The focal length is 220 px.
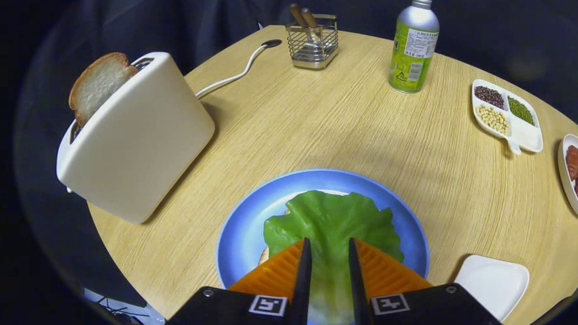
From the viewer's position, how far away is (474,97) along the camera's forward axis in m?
0.244

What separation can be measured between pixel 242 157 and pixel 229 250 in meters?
0.148

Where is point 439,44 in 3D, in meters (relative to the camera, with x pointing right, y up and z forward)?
(0.377, 0.361, 0.382)

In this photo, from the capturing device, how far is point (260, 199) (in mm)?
230

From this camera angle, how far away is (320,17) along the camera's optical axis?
33.0 centimetres

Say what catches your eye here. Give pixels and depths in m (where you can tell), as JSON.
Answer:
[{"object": "wire holder", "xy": [312, 42]}, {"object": "blue plate", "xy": [238, 237], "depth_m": 0.217}, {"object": "cream toaster", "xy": [133, 139]}, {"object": "green bottle", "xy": [414, 42], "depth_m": 0.214}, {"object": "round wooden table", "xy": [364, 125], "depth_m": 0.285}, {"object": "white tray", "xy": [493, 285]}]

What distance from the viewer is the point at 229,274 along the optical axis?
0.626 ft

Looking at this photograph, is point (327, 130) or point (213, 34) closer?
point (327, 130)

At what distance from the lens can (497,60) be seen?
27.8 centimetres

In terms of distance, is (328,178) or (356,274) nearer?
(356,274)

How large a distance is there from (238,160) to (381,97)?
0.247 metres

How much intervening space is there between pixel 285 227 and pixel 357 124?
189mm

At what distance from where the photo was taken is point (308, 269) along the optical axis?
4.47 inches

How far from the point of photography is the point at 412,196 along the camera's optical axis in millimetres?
213

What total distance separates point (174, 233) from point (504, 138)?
0.515 meters

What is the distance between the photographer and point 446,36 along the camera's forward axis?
34.6 cm

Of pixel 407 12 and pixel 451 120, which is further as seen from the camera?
pixel 451 120

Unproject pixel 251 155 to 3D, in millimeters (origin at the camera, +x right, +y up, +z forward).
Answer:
(-53, 11, 302)
